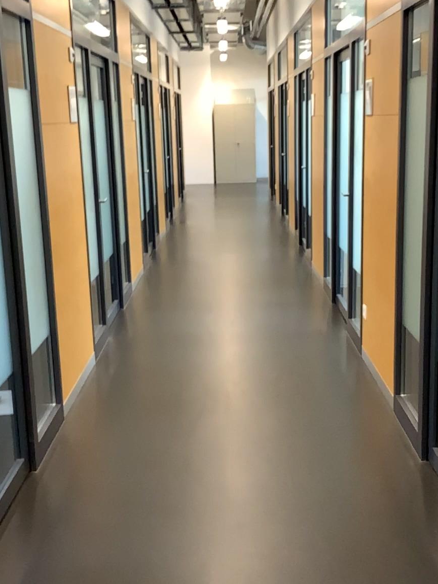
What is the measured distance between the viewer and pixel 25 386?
12.2ft

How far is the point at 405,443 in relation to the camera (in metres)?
3.92

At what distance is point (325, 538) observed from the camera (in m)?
3.08

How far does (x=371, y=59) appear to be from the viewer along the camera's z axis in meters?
4.55

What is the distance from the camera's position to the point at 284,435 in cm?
410

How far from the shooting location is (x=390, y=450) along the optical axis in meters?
3.86

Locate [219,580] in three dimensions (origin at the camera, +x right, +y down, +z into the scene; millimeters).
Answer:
(1, 1004, 2832)

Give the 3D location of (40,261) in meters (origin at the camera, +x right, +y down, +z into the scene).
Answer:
(-0.87, -0.15, 3.98)

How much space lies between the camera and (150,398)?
4.70 m

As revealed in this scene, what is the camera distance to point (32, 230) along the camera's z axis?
12.8ft

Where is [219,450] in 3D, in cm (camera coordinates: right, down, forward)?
(0, 77, 394)

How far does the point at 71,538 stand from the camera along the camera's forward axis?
124 inches
